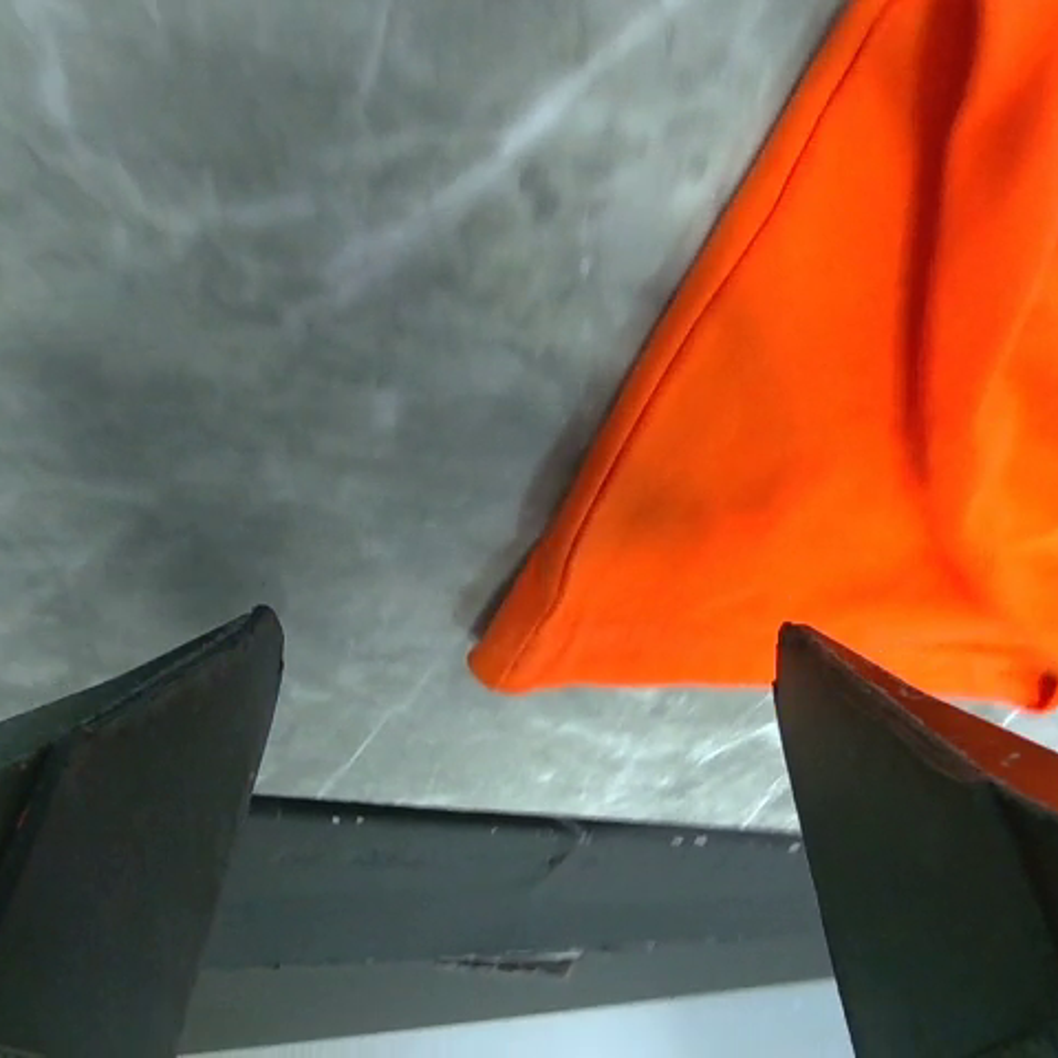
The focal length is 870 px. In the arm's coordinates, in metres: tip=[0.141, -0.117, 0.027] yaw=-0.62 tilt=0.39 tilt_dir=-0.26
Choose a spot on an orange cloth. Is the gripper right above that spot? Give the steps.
Orange cloth: at (942, 413)
Where the gripper would land: (486, 549)
Error right in the picture ≈ 0.083 m
Error up in the picture ≈ 0.023 m
Picture right, in the arm's axes = (cos(yaw), sin(yaw)) = (cos(-0.62), sin(-0.62)) = (0.814, -0.581)
Picture up, in the arm's axes = (-sin(yaw), cos(yaw)) = (0.581, 0.814)
Move = error right * picture right + error up * picture up = 0.083 * (0.814, -0.581) + 0.023 * (0.581, 0.814) = (0.081, -0.030) m
New position = tip + move = (0.141, -0.117) + (0.081, -0.030) = (0.222, -0.147) m
Length of the move = sqrt(0.081^2 + (-0.030)^2) = 0.086 m
Lined up (within 0.02 m)? 0.086 >= 0.02, so no
